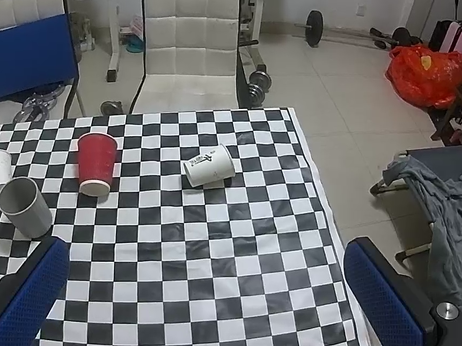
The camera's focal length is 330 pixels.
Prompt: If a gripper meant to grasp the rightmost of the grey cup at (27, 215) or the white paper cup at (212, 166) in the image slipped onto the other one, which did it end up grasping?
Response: the grey cup

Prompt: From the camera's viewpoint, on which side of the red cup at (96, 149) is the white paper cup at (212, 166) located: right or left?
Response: right

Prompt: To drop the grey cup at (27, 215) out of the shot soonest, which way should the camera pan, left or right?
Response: right

